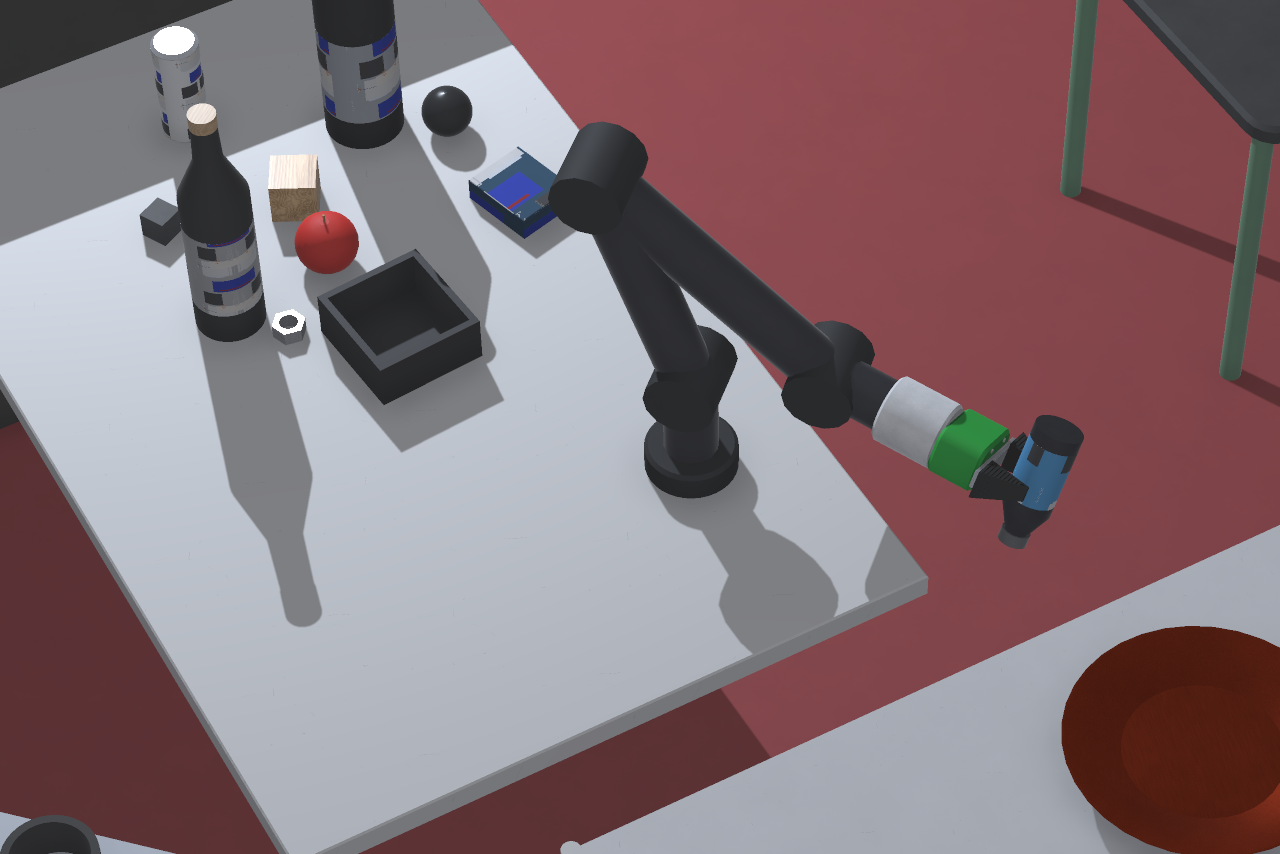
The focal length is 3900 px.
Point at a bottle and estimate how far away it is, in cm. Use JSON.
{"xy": [1040, 476], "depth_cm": 382.7}
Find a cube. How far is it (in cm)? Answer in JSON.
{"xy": [160, 221], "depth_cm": 421.8}
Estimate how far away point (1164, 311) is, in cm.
511.6
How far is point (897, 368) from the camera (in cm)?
505.9
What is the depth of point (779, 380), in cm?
505.0
